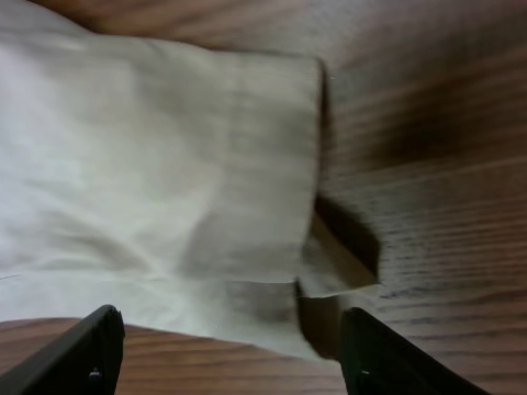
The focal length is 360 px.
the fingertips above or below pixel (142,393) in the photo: above
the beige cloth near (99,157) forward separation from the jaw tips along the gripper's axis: 8 centimetres
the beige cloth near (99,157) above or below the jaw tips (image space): above
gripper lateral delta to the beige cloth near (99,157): 6 centimetres left
